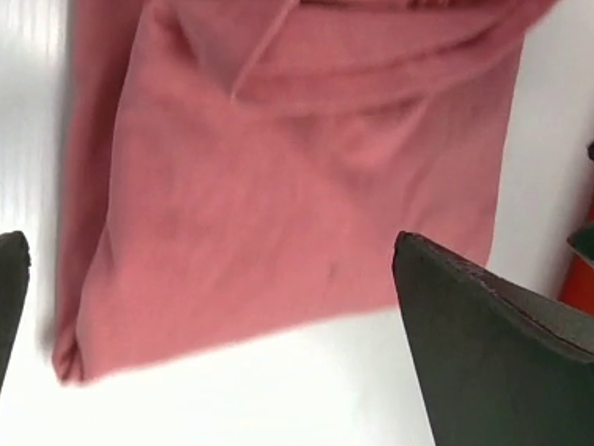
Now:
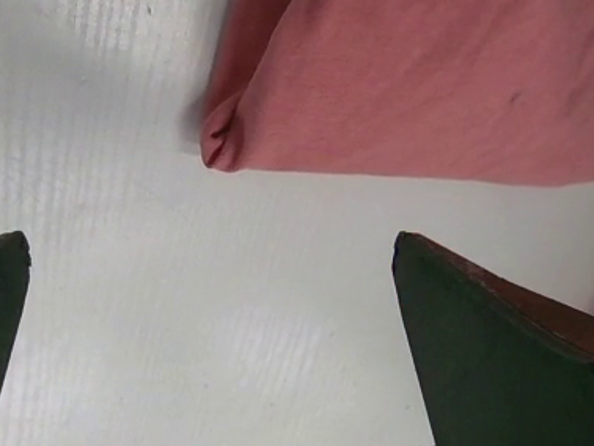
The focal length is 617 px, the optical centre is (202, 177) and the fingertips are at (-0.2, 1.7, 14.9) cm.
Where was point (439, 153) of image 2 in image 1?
[276, 321]
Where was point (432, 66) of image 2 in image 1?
[236, 276]
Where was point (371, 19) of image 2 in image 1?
[165, 263]
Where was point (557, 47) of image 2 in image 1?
[360, 226]
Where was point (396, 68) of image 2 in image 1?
[201, 287]
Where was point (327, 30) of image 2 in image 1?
[127, 282]
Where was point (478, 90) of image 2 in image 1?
[292, 276]
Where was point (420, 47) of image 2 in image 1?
[218, 268]
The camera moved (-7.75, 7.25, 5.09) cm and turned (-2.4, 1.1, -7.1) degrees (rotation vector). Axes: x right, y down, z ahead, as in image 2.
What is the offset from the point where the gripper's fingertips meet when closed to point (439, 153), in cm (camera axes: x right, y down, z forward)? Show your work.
Match in image 1: (276, 321)
Lens distortion: small
With the camera's turn undone = (276, 321) rotated by (2.4, -1.1, 7.1) degrees = (247, 301)
Shift in x = 247 - 439 = -192 px
Pixels from centre = 247 - 202 = 45 px
Depth = (focal length * move right - pixels from centre * move ahead) / shift = (617 * (-7.75) - 45 * 5.09) / (-192) = (-4781.75 - 229.05) / (-192) = -5010.8 / (-192) = 26.1 cm
Right of the camera = (x - centre x) * depth / focal length = (439 - 202) * 26.1 / 617 = 10.0 cm
Down from the camera = (y - centre y) * depth / focal length = (153 - 177) * 26.1 / 617 = -1.0 cm
From the fingertips = (right, down, depth) - fingertips = (10.0, -1.0, 26.1) - (-0.2, 1.7, 14.9) = (10.2, -2.7, 11.2) cm
Between the fingers? no
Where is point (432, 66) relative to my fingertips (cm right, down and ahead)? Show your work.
Match in image 1: (236, 276)
Lens distortion: small
With the camera's turn undone = (236, 276) rotated by (2.4, -1.1, 7.1) degrees = (213, 252)
Shift in x = 213 - 432 = -219 px
Pixels from centre = 213 - 202 = 11 px
Depth = (focal length * move right - pixels from centre * move ahead) / shift = (617 * (-7.75) - 11 * 5.09) / (-219) = (-4781.75 - 55.99) / (-219) = -4837.74 / (-219) = 22.1 cm
Right of the camera: about 8.4 cm
Down from the camera: about -4.0 cm
From the fingertips = (right, down, depth) - fingertips = (8.4, -4.0, 22.1) - (-0.2, 1.7, 14.9) = (8.6, -5.7, 7.2) cm
Between the fingers? no
